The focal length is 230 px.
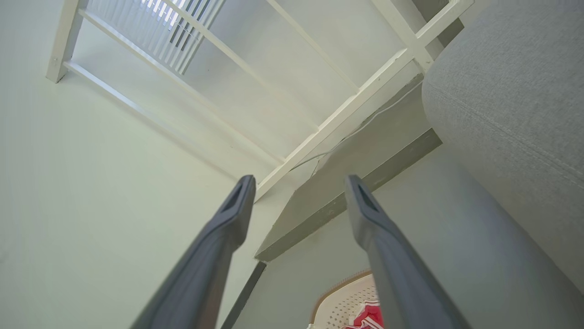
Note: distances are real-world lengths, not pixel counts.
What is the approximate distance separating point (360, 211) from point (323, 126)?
75.8 centimetres

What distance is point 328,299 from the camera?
51.5 centimetres

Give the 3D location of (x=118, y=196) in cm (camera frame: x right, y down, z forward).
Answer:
(-65.5, 12.6, 81.7)

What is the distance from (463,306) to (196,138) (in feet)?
3.252

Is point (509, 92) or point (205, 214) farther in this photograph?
point (205, 214)

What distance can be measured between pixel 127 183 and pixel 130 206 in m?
0.088

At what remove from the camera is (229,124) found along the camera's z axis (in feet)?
2.733

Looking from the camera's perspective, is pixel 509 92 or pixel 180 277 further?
pixel 509 92

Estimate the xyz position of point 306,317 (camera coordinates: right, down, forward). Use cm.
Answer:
(4.5, 48.6, 69.1)

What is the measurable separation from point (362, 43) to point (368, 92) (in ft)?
0.792

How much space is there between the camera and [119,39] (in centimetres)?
68.6

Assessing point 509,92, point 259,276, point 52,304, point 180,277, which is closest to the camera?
point 180,277

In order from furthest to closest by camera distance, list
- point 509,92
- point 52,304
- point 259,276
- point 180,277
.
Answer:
point 259,276 → point 52,304 → point 509,92 → point 180,277

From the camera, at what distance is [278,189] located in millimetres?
1112

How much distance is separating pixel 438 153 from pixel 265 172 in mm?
710

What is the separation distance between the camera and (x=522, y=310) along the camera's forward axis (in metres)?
0.345

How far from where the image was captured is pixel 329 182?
925 millimetres

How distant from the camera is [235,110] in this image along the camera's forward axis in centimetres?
100.5

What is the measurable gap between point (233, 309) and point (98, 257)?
582 mm

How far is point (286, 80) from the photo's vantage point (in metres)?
0.946

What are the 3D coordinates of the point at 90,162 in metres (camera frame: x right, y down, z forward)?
(-0.736, -0.003, 0.783)

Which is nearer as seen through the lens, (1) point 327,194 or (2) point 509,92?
(2) point 509,92

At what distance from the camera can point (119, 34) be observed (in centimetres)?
68.9
